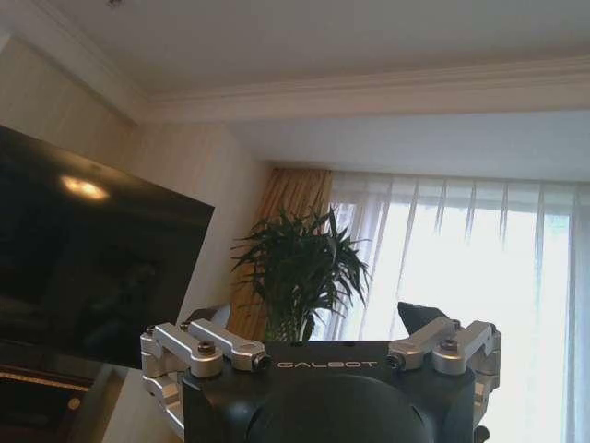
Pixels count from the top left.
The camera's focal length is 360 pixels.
Of the dark screen at (83, 258) and the surface at (452, 302), which has the smaller depth? -> dark screen at (83, 258)
Could you estimate how far the surface at (191, 73) is from the camera? (in feet) Digits only. -> 7.6
Is the surface at (268, 62) more in the foreground than the surface at (92, 315)? -> no
